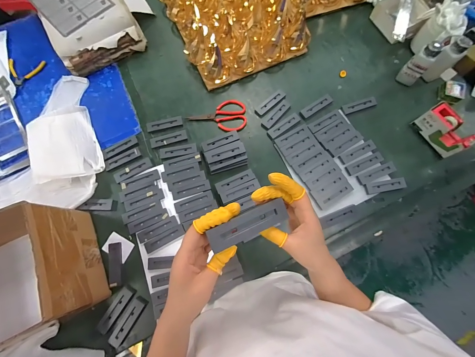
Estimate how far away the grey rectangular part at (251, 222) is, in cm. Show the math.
Edge pixels: (209, 244), (285, 206)
True size ≈ 10.8 cm
Apparent size = √((285 − 209)² + (244 − 206)²) = 85 px
Focal length ≈ 230 px
Depth = focal length × true size / apparent size = 230 × 10.8 / 85 = 29.2 cm
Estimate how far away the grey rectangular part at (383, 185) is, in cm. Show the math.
Edge pixels: (365, 189), (405, 182)
True size ≈ 11.3 cm
Apparent size = √((405 − 365)² + (189 − 182)²) = 41 px
Depth = focal length × true size / apparent size = 230 × 11.3 / 41 = 63.4 cm
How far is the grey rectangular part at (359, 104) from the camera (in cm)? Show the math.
Edge pixels: (342, 111), (375, 100)
True size ≈ 11.0 cm
Apparent size = √((375 − 342)² + (111 − 100)²) = 35 px
Depth = focal length × true size / apparent size = 230 × 11.0 / 35 = 72.3 cm
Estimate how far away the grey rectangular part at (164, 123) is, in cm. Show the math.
Edge pixels: (146, 128), (182, 120)
True size ≈ 11.5 cm
Apparent size = √((182 − 146)² + (128 − 120)²) = 37 px
Depth = focal length × true size / apparent size = 230 × 11.5 / 37 = 71.5 cm
